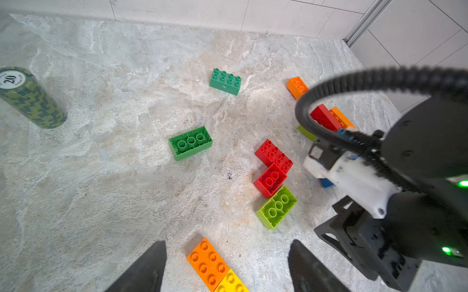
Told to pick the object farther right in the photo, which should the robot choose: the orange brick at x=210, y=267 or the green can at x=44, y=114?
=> The orange brick.
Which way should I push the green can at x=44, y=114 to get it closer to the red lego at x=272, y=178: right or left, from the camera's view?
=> Right.
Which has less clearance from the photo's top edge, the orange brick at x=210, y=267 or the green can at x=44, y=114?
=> The green can.
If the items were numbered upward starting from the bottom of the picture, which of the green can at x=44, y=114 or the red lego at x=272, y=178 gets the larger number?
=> The green can.
